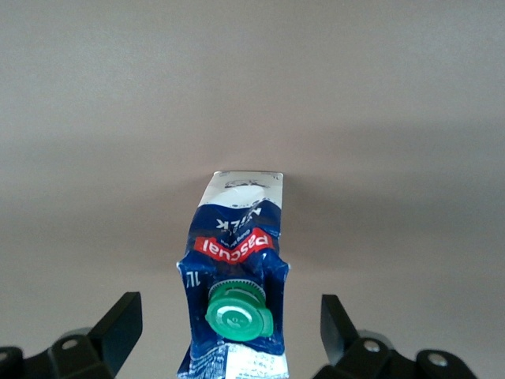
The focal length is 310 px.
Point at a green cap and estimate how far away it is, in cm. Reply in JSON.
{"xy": [239, 316], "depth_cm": 15.0}
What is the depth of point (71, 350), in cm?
10.3
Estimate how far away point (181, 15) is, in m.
0.285
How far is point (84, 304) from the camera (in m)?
0.401
